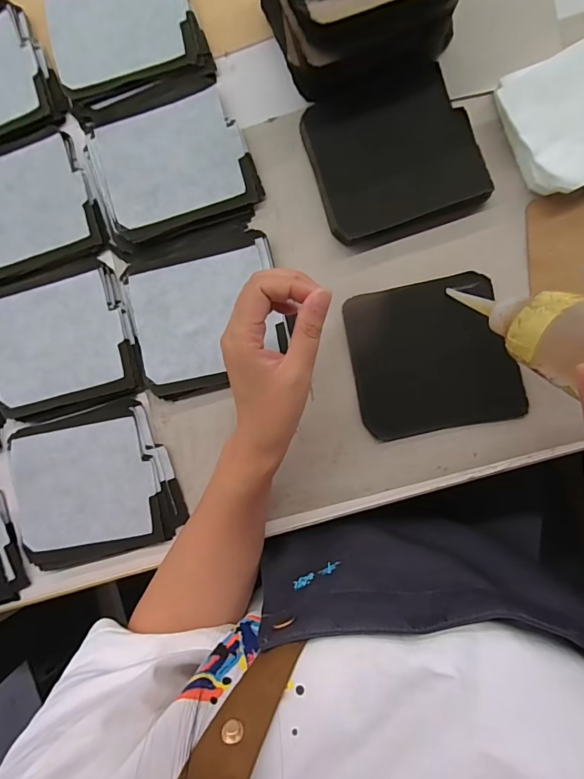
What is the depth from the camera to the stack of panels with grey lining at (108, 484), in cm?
39.4
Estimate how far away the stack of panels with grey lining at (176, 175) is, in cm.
40.3
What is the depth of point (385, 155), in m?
0.368
